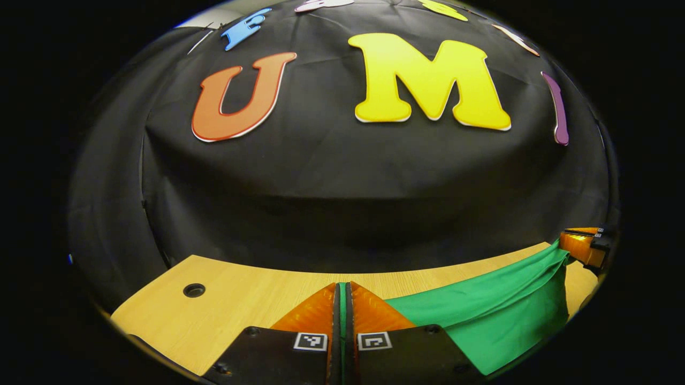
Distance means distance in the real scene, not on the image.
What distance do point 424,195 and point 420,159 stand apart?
0.249ft

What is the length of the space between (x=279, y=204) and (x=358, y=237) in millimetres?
165

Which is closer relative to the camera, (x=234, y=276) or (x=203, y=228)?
(x=234, y=276)

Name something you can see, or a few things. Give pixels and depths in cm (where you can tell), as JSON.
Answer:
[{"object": "tabletop", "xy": [257, 299], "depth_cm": 19.7}, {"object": "plain green shirt", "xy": [497, 321]}]

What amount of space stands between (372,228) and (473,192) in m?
0.244

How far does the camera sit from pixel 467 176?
0.934ft

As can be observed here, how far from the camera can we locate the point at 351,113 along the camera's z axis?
0.878 feet

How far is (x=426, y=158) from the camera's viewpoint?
0.273 metres

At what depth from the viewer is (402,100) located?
272mm

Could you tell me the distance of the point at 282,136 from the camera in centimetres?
27.2

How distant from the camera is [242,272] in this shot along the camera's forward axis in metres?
0.258

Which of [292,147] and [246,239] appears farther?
[246,239]

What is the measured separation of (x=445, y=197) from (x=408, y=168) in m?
0.109

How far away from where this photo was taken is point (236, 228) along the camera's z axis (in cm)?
33.1

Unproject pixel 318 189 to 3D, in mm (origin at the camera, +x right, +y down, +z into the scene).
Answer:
(-39, -11, 288)

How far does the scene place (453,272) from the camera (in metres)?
0.257

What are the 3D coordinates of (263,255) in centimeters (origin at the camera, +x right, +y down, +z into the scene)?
(-17.9, 15.7, 34.0)
